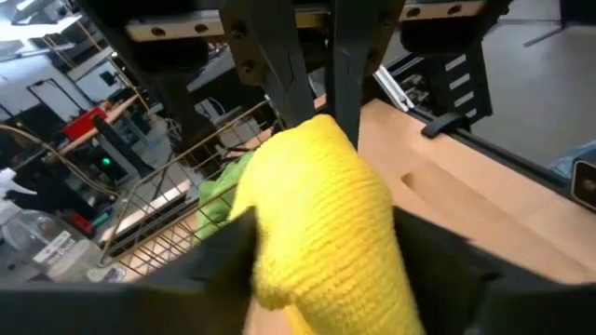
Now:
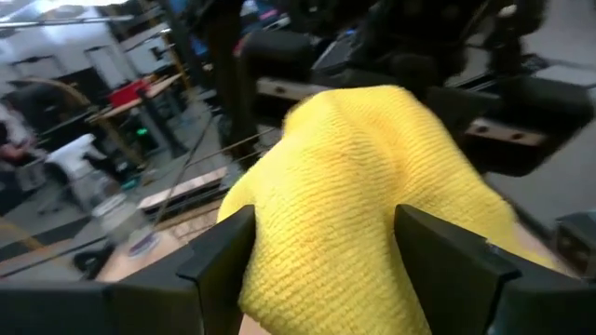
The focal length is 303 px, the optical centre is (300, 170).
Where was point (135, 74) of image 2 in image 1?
[89, 103]
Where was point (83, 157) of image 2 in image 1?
[5, 198]
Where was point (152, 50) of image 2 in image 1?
[102, 76]
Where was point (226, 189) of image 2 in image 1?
[194, 201]
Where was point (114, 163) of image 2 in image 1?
[83, 199]
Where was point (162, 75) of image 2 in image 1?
[117, 100]
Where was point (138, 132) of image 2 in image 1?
[103, 162]
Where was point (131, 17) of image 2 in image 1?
[73, 45]
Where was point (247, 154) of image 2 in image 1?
[206, 157]
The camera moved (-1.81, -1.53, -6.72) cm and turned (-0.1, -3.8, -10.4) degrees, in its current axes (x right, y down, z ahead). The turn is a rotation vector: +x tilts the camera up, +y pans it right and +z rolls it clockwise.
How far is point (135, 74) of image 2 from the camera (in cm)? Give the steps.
In image 1: (89, 103)
Lens distortion: small
Corrected for the turn = (89, 103) rotated by (0.1, 3.8, 10.4) degrees = (132, 71)
Shift in x = 132 - 135 = -3 px, too small to triangulate
Depth ~ 485.8 cm
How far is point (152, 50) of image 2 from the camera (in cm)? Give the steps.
In image 1: (102, 76)
Lens distortion: small
Corrected for the turn = (102, 76) rotated by (0.1, 3.8, 10.4) degrees = (148, 48)
Shift in x = 148 - 152 = -4 px, too small to triangulate
Depth ~ 492.5 cm
